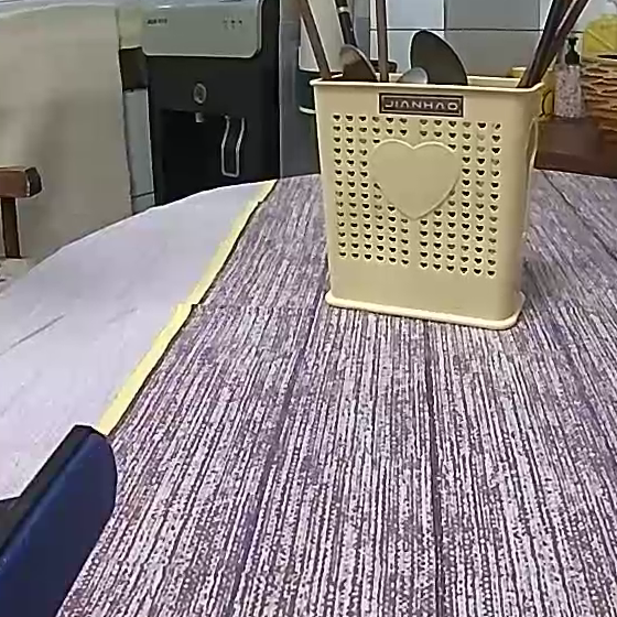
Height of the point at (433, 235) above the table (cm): 6
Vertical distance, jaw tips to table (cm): 11
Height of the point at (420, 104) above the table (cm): 14
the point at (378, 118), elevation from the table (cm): 13
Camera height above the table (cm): 19
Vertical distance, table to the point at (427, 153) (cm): 11
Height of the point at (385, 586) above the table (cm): 0
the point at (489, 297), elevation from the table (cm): 2
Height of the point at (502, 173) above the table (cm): 10
